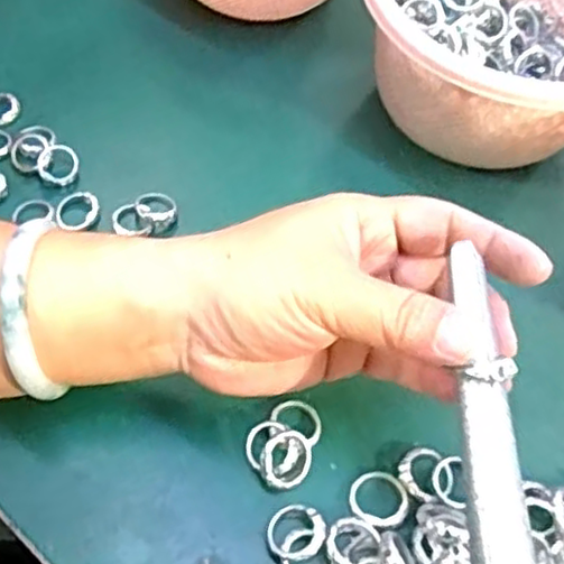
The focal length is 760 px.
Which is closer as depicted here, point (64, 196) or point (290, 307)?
point (290, 307)

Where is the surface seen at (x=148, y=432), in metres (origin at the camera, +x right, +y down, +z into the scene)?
(-0.057, 0.063, 0.324)

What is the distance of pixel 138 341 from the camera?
0.273 m

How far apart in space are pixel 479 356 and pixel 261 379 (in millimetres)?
77

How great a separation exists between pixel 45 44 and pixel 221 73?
0.107 metres

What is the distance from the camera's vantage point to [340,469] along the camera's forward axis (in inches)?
12.73

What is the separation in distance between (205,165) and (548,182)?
0.598 ft

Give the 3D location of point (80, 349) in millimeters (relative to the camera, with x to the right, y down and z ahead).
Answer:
(-73, 24, 274)

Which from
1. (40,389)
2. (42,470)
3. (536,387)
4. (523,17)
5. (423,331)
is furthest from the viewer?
(523,17)

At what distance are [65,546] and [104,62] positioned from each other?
270mm

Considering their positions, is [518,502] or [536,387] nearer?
[518,502]

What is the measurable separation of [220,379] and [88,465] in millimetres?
78

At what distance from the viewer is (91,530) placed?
30.1 centimetres

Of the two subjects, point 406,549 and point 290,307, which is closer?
point 290,307

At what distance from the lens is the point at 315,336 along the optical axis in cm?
25.7

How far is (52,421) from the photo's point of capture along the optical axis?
31.9 cm

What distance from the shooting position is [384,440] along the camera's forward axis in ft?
1.092

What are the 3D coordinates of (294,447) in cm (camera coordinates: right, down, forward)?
(0.4, 6.6, 31.6)

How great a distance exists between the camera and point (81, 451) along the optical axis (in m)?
0.315

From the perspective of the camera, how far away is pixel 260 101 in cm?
42.6

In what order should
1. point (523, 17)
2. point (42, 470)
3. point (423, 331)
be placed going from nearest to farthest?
point (423, 331)
point (42, 470)
point (523, 17)

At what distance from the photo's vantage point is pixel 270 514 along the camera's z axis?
0.309 m

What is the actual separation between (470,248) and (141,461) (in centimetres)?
15.7
